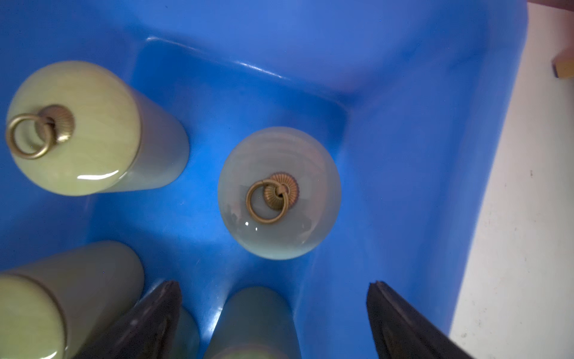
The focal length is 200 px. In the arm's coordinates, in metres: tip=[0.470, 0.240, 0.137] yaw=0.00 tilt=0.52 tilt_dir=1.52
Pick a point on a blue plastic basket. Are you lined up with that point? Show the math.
Blue plastic basket: pixel (391, 77)
Where the gripper would land: (275, 235)
Offset right in the picture ≈ 0.091 m
Offset up in the picture ≈ 0.131 m
Picture right, in the arm's axes = (cos(yaw), sin(yaw)) = (cos(0.00), sin(0.00)) = (1.000, 0.000)
Picture up, in the arm's axes = (-sin(yaw), cos(yaw)) = (0.000, 1.000)
Move = offset right × picture right + offset up × picture up = 0.091 × (1.000, 0.000) + 0.131 × (0.000, 1.000) = (0.091, 0.131) m
New position = tip + move = (0.470, 0.240) + (0.091, 0.131) = (0.561, 0.371) m
Distance to move = √(0.091² + 0.131²) = 0.160 m
Lined up (within 0.02 m)? 0.160 ≥ 0.02, so no
